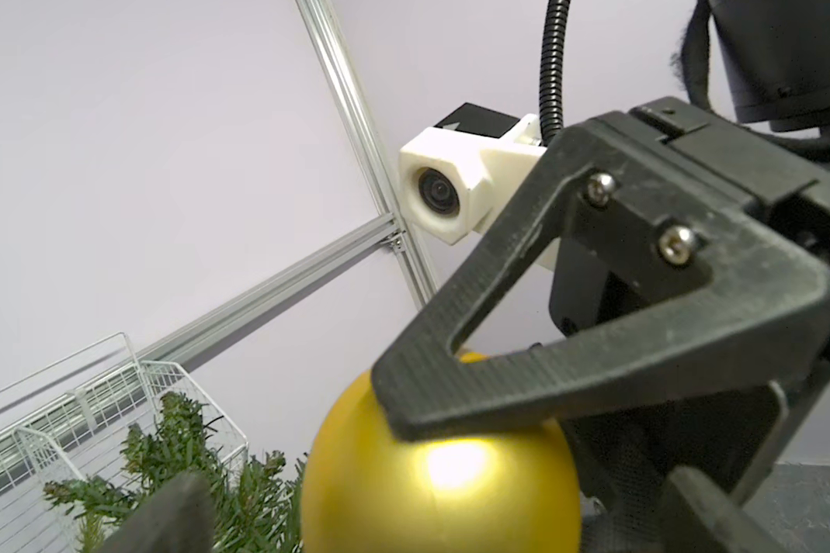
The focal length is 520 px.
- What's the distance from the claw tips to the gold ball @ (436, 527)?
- 5 millimeters
